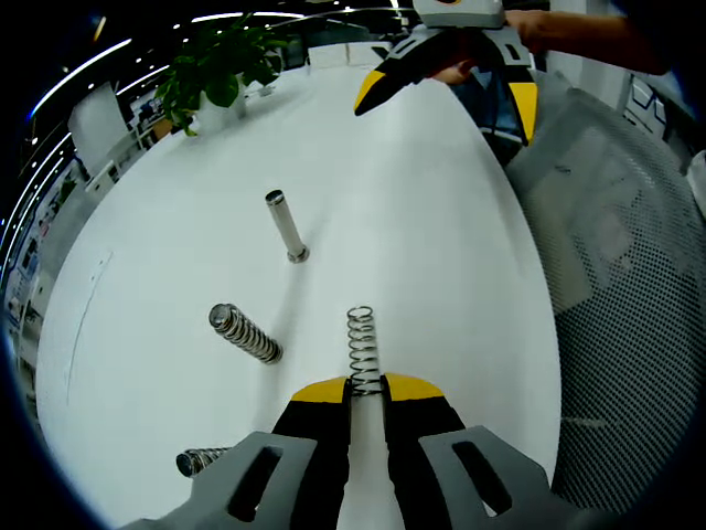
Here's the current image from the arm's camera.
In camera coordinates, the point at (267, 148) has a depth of twelve inches.
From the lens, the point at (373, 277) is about six inches away.
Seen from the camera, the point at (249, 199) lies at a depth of nine inches.
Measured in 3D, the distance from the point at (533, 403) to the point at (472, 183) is eight inches.
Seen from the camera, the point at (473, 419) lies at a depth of four inches.
